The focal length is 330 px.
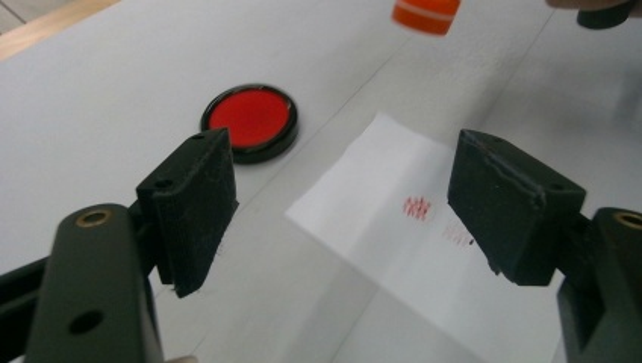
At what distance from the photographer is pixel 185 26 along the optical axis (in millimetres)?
324

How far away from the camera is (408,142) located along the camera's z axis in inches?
8.96

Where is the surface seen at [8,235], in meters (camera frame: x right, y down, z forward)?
(-0.190, 0.032, 0.198)

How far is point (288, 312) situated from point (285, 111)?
13.4 cm

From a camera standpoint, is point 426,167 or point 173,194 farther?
point 426,167

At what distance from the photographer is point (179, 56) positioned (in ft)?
0.973

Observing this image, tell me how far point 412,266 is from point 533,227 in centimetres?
11.1

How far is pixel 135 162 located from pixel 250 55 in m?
0.136

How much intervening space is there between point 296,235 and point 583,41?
303mm

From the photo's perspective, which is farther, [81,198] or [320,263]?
[81,198]

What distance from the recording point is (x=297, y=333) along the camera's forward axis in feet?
0.528

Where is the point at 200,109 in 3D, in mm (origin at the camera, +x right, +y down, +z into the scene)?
(-94, -56, 255)

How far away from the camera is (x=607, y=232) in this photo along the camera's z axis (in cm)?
6.4

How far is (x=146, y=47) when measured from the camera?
1.008ft

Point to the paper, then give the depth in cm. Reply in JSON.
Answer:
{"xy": [394, 250], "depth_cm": 18.3}

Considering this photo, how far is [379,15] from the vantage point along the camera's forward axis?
320 millimetres

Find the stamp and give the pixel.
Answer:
(427,15)

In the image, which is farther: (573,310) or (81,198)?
(81,198)

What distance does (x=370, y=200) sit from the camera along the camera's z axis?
0.202 metres
